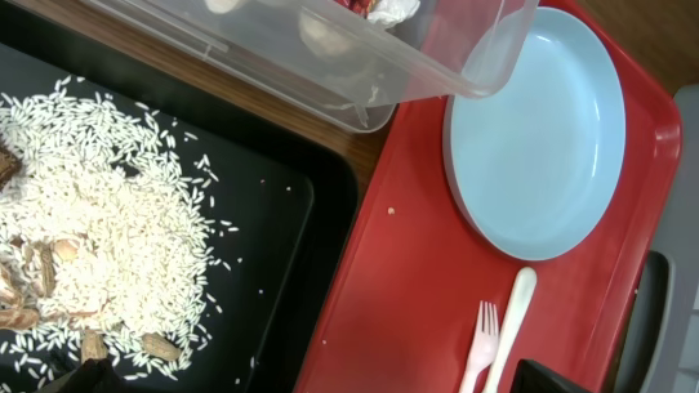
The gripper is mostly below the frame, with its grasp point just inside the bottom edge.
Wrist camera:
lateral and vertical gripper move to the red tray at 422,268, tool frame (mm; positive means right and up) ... (75, -83)
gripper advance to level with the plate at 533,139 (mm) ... 260
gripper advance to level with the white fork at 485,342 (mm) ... 186
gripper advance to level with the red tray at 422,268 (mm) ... 189
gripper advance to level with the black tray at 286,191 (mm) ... 168
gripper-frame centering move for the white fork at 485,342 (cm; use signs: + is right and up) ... (13.2, -14.9)
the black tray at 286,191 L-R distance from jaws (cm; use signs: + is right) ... -1.9
